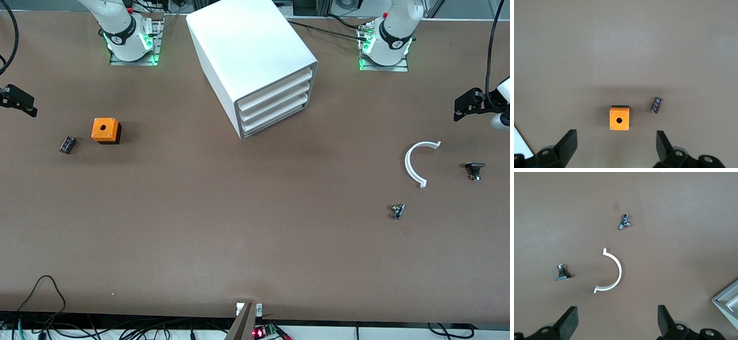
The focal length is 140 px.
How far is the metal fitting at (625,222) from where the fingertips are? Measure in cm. Approximately 40.9 cm.
